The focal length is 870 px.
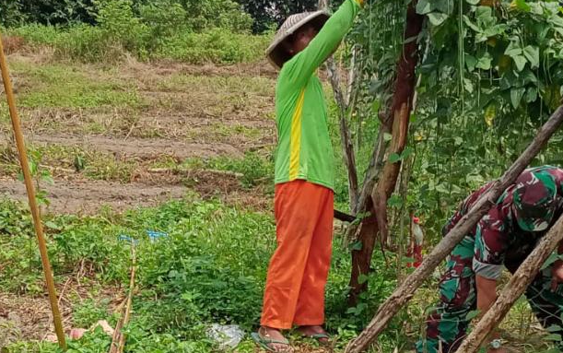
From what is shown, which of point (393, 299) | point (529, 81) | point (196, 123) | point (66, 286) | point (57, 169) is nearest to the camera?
point (393, 299)

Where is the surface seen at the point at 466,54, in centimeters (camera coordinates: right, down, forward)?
(83, -54, 378)

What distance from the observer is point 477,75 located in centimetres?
382

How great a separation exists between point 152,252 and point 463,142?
6.72 feet

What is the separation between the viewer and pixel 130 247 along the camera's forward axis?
5515mm

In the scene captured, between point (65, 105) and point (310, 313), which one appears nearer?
point (310, 313)

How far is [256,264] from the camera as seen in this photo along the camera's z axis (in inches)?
200

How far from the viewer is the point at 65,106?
11892mm

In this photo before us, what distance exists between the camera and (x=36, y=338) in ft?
14.0

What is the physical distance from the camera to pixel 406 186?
14.0ft

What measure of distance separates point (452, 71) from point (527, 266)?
148 centimetres

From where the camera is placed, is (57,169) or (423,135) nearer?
(423,135)

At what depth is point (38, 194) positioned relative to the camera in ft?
17.1

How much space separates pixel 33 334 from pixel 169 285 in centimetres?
78

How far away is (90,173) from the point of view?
821 cm

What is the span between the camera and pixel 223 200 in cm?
725

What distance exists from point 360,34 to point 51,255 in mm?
2282

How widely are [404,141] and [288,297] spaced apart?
0.93m

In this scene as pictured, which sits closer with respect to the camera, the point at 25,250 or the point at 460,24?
the point at 460,24

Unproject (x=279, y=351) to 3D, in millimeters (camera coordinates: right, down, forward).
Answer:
(-2, 819, 4174)

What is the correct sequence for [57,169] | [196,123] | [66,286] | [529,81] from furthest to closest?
[196,123], [57,169], [66,286], [529,81]

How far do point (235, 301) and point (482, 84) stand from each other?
171 centimetres

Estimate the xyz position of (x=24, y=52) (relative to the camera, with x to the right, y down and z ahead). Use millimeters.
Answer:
(-5104, -2491, 17834)
